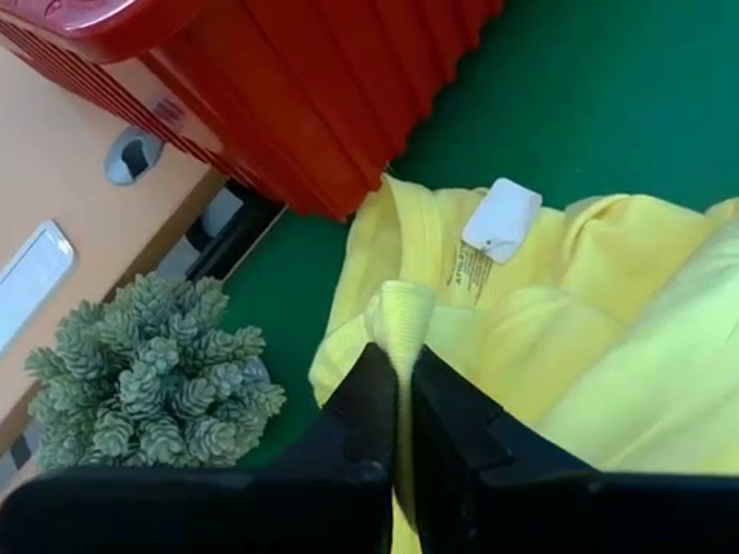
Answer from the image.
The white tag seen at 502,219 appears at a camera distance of 0.305 m.
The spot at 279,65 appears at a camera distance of 0.241 m.
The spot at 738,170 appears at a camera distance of 0.303 m.
